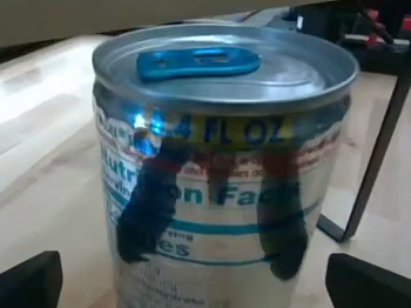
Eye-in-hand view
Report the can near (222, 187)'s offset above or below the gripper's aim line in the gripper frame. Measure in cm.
3.5 up
